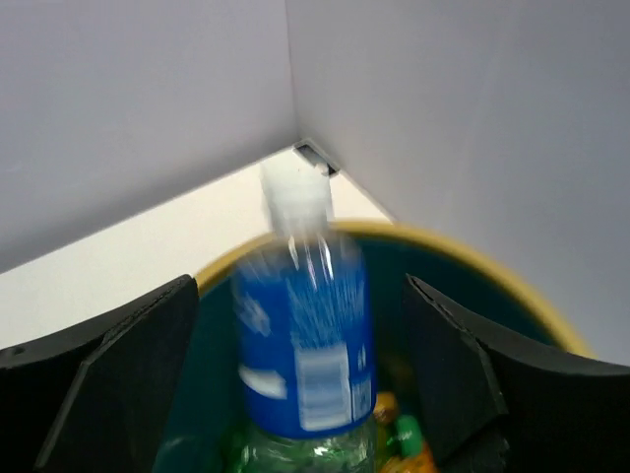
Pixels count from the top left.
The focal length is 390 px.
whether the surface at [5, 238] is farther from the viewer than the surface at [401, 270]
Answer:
Yep.
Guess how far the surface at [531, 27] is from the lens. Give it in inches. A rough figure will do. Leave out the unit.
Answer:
12
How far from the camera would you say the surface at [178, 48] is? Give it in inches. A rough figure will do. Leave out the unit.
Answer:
22
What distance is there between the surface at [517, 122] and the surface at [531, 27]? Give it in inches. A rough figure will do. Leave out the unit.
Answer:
3
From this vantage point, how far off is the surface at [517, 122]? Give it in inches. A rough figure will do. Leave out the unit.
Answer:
14
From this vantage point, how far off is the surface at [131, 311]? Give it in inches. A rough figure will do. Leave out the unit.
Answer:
4
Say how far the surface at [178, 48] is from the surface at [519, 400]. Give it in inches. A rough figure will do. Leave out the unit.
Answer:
25
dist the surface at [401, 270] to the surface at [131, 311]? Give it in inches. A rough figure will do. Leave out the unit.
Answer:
8
